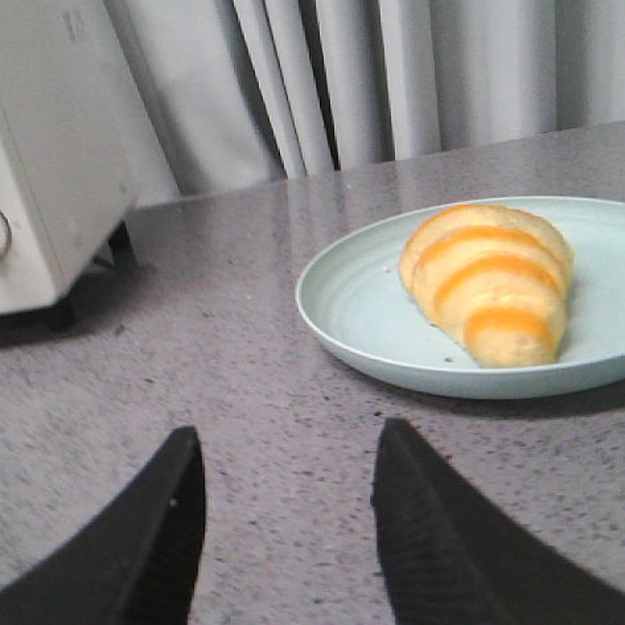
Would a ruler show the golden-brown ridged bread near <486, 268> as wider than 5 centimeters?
yes
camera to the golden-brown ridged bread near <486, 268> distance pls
0.289 meters
